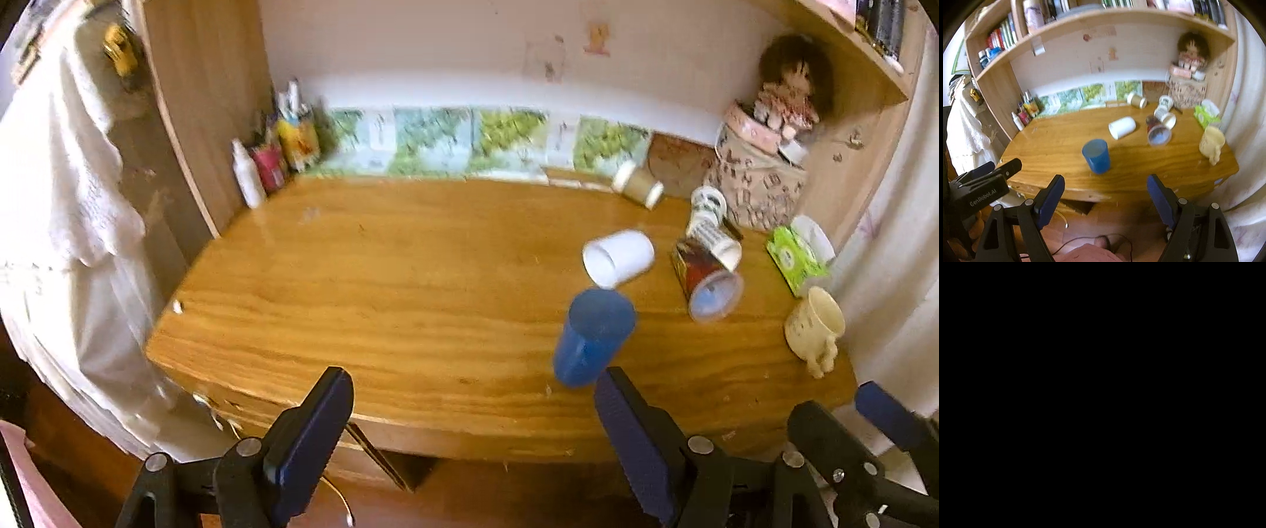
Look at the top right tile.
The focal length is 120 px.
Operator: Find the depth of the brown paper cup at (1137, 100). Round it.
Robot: Estimated at 0.58m.
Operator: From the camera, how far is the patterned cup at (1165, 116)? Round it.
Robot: 0.44m.
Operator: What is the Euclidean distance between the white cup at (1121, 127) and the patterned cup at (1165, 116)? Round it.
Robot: About 0.18m.
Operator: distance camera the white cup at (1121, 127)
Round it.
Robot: Maybe 0.45m.
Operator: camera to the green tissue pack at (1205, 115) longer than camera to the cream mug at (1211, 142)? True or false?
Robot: true
